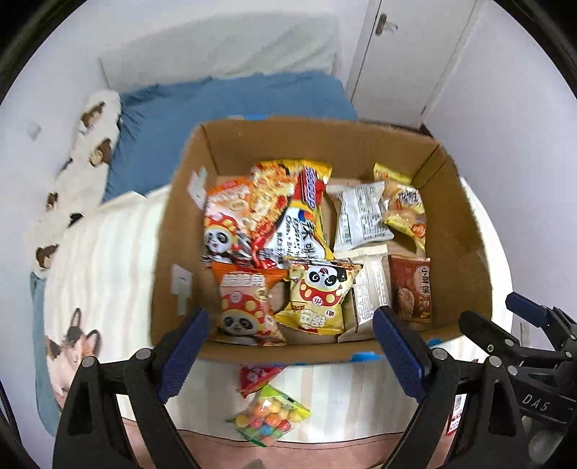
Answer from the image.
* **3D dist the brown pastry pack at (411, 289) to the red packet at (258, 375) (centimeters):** 18
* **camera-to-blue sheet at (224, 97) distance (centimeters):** 82
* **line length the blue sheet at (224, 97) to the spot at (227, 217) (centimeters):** 89
